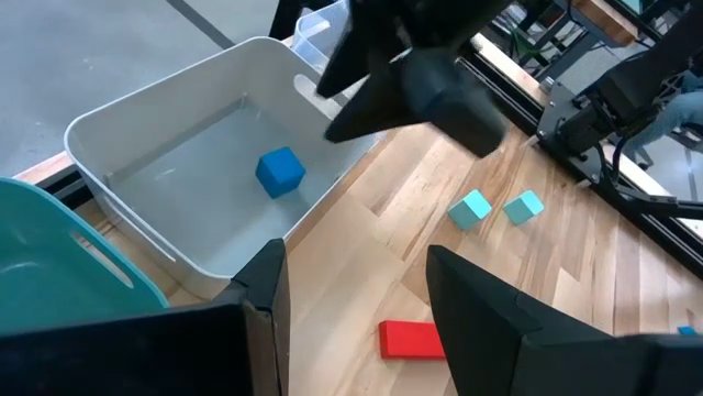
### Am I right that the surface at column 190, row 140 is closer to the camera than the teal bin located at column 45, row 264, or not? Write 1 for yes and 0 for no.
0

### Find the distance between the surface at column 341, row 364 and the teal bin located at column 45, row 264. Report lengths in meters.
0.213 m

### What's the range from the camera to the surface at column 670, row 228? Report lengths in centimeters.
57.5 cm

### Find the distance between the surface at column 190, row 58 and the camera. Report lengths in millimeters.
1459 mm

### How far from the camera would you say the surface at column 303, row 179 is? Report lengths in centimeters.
34.6 cm

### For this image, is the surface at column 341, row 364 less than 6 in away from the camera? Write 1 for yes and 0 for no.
0

